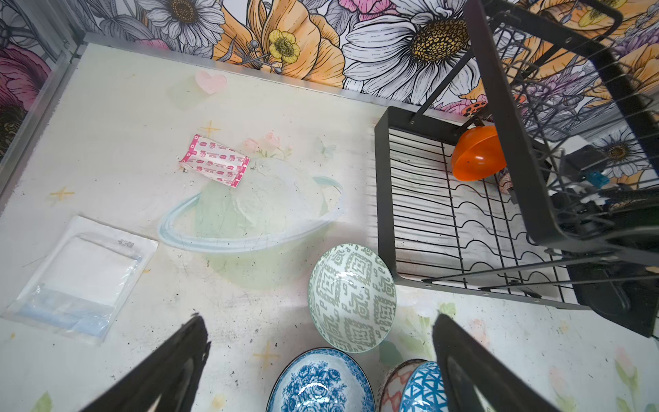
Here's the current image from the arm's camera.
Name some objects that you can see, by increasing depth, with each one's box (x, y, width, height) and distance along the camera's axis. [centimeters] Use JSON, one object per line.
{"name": "blue patterned bowl", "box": [399, 362, 49, 50], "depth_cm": 24.1}
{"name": "red patterned bowl", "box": [379, 359, 48, 53], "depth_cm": 24.6}
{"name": "clear plastic packet", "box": [1, 216, 157, 128], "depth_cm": 26.2}
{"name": "blue patterned bowl", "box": [266, 348, 109, 64], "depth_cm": 28.7}
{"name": "green patterned bowl", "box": [308, 243, 88, 110], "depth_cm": 33.6}
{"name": "pink white packet", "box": [180, 135, 70, 53], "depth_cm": 36.1}
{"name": "orange bowl", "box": [451, 126, 56, 55], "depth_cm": 42.3}

